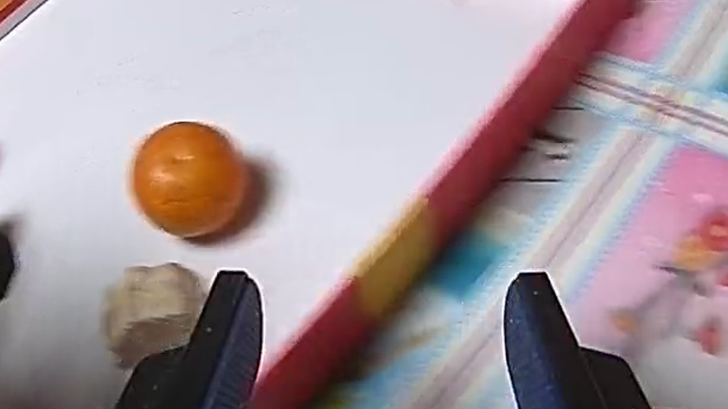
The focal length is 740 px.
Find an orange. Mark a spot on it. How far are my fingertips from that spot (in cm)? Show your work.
Where the fingertips would meet: at (387, 303), depth ≈ 12.9 cm
Orange: at (187, 174), depth ≈ 19.0 cm
Ahead = object depth − fingertip depth = 19.0 − 12.9 = 6.1 cm
Right of the fingertips ≈ -5.2 cm
Down from the fingertips ≈ -1.7 cm
Straight-line distance = √(ahead² + right² + down²) = √(6.1² + (-5.2)² + (-1.7)²) = 8.2 cm
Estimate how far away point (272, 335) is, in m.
0.178
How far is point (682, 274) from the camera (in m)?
0.161
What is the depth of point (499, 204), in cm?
19.3
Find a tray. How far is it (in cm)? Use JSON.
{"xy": [387, 61], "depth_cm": 24.1}
